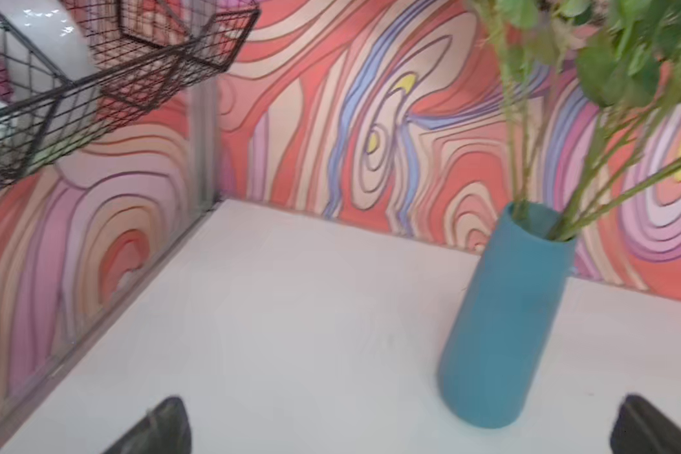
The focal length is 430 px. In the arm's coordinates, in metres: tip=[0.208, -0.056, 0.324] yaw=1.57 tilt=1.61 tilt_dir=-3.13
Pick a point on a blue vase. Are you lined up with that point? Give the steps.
Blue vase: pixel (509, 320)
Going straight down, the gripper lands: below the image
Offset right in the image ~ 0.142 m
Offset up in the image ~ 0.242 m
Image right, in the arm's axes = (cos(yaw), sin(yaw)) = (cos(1.57), sin(1.57)) = (0.001, 1.000)
Image up, in the arm's axes = (-sin(yaw), cos(yaw)) = (-1.000, 0.001)
Move = offset right * image right + offset up * image up = 0.142 * (0.001, 1.000) + 0.242 * (-1.000, 0.001) = (-0.242, 0.142) m
Target = tip + move = (0.208, -0.056) + (-0.242, 0.142) = (-0.034, 0.086) m
Distance to move = sqrt((-0.242)**2 + 0.142**2) = 0.281 m
Lined up (within 0.02 m)? 0.281 >= 0.02, so no
